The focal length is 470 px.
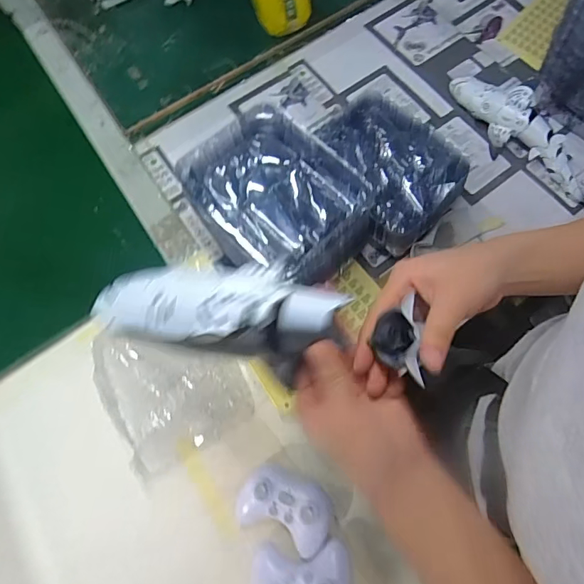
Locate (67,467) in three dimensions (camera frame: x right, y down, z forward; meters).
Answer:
(-0.285, 0.218, 0.679)

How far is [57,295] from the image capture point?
77.1 centimetres

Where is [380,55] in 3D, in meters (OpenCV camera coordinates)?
(0.166, -0.442, 0.800)

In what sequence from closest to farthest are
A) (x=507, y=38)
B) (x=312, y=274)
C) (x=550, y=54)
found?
1. (x=312, y=274)
2. (x=550, y=54)
3. (x=507, y=38)

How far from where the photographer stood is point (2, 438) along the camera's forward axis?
695 mm

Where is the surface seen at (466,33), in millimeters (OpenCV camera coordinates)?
(331, -493, 792)

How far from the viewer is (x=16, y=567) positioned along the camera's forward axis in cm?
65.4

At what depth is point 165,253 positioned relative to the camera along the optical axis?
28.86 inches

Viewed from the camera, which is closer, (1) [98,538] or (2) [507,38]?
(1) [98,538]

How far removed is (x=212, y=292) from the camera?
332mm

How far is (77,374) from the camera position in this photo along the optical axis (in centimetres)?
69.9

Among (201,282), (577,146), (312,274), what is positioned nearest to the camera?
(201,282)

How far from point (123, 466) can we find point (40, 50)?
775 mm

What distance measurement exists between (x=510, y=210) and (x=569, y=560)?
578mm

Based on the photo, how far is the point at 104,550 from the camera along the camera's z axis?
0.646 meters

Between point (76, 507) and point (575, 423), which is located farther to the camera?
point (76, 507)

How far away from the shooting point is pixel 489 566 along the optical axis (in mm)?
325

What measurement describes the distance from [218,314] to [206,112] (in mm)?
609

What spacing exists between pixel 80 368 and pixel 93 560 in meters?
0.231

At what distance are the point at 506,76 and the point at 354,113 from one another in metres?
0.309

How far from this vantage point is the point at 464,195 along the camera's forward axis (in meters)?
0.712

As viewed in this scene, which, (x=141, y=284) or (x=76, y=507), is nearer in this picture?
(x=141, y=284)

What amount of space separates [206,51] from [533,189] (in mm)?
657
